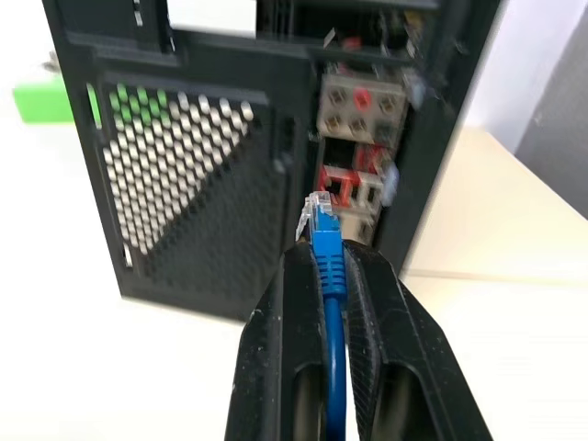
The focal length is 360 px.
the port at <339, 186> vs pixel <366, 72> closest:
pixel <366, 72>
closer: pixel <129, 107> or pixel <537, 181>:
pixel <129, 107>
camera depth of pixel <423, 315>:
6.7 cm
